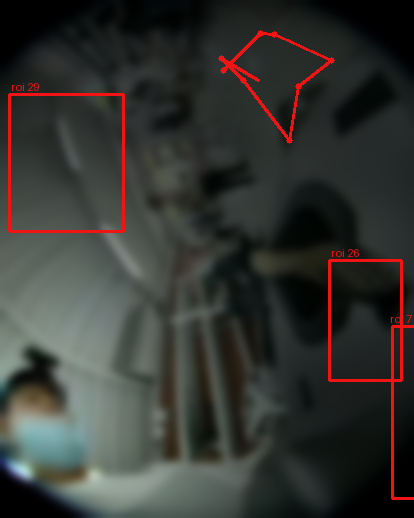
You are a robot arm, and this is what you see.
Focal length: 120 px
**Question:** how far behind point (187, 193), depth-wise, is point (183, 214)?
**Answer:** approx. 11.1 ft

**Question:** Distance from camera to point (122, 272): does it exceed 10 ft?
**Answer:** no

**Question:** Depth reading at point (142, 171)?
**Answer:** approx. 12.7 ft

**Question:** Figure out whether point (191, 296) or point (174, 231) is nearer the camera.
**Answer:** point (191, 296)

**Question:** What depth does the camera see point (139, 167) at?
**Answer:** approx. 12.3 ft

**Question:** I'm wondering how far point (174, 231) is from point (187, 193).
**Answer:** approx. 12.3 ft

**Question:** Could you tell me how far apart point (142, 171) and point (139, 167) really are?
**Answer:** approx. 0.6 ft

